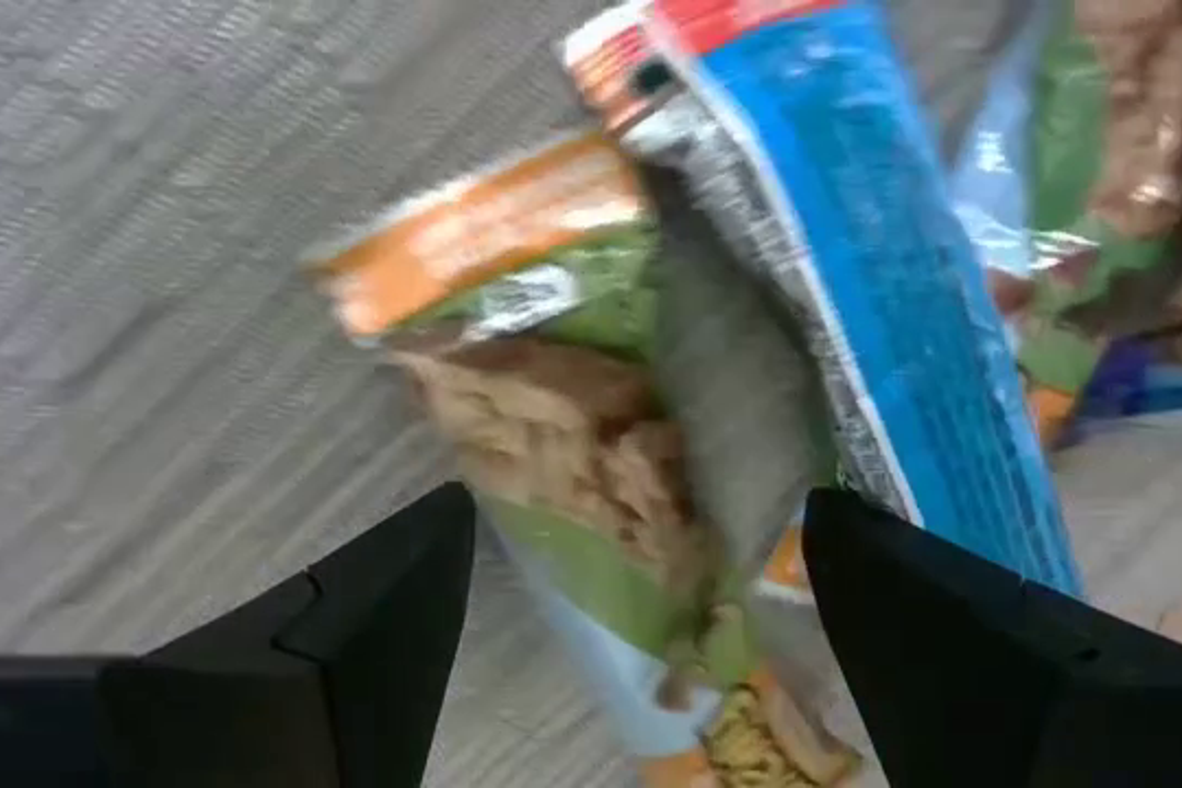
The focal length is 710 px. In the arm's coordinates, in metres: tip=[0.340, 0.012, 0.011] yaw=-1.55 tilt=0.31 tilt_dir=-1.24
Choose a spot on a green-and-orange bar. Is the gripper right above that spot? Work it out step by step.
Green-and-orange bar: at (585, 438)
Where the gripper would land: (654, 523)
Offset right in the image ≈ -0.015 m
Offset up in the image ≈ 0.018 m
Image right, in the arm's axes = (cos(yaw), sin(yaw)) = (cos(-1.55), sin(-1.55)) = (0.021, -1.000)
Image up, in the arm's axes = (-sin(yaw), cos(yaw)) = (1.000, 0.021)
Move = offset right * image right + offset up * image up = -0.015 * (0.021, -1.000) + 0.018 * (1.000, 0.021) = (0.018, 0.015) m
Goal = tip + move = (0.340, 0.012) + (0.018, 0.015) = (0.358, 0.027) m
Length of the move = sqrt(0.018^2 + 0.015^2) = 0.023 m
Lined up (within 0.02 m)? 0.023 >= 0.02, so no
